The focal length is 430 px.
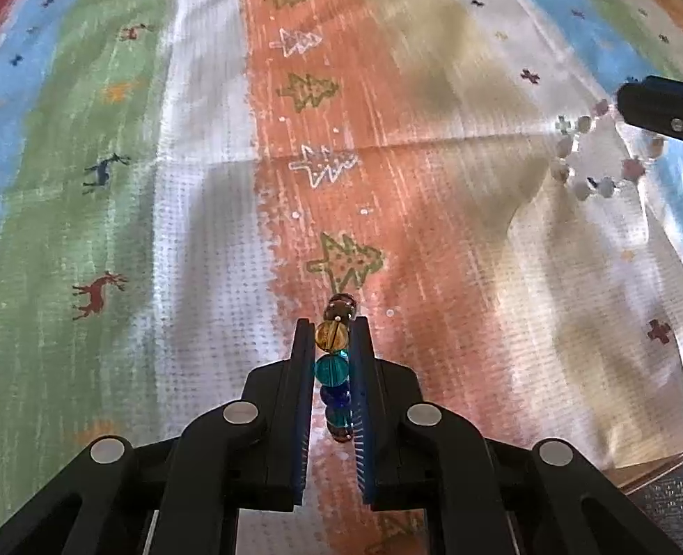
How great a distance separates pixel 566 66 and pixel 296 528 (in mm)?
410

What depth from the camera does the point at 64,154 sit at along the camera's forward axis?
242 mm

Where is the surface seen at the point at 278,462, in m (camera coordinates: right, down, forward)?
(-0.011, 0.035, 0.074)

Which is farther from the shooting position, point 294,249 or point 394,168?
point 394,168

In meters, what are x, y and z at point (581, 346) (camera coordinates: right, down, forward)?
(0.140, 0.044, 0.222)

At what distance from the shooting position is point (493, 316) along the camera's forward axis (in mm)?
226

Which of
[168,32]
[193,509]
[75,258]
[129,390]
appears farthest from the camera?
[168,32]

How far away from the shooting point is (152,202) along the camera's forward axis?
0.766ft

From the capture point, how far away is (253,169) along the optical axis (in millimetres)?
251

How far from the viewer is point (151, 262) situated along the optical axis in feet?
0.72

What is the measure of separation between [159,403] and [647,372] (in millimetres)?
277

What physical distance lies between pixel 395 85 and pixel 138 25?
0.24 metres

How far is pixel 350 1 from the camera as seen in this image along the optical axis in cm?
33.3

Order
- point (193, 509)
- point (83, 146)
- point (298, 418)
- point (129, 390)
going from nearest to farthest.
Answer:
point (193, 509) → point (298, 418) → point (129, 390) → point (83, 146)

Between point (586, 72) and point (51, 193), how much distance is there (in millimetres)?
456

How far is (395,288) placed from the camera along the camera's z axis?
0.753 feet

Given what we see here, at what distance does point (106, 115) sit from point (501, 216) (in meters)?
0.28

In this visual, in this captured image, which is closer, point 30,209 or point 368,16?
point 30,209

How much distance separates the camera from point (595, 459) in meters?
0.20

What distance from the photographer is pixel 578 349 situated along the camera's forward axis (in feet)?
0.72

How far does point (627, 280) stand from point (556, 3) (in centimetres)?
35.0

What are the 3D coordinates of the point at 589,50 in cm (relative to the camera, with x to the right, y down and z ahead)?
(25.9, -22.4, 34.0)

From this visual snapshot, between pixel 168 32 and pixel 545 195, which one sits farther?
pixel 168 32
